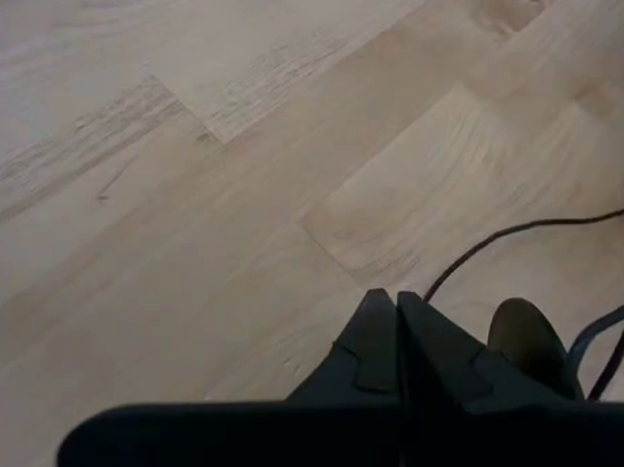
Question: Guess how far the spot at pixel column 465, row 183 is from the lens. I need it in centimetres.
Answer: It's about 18.0cm away.

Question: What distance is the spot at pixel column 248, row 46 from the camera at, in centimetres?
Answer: About 19.4cm.

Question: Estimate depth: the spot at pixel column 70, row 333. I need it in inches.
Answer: Approximately 5.8in.

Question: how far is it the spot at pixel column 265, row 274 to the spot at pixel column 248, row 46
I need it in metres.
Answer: Somewhere around 0.103m.

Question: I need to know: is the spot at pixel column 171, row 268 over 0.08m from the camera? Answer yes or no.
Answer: Yes.

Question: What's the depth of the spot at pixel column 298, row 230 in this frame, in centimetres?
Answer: That's 16.6cm.

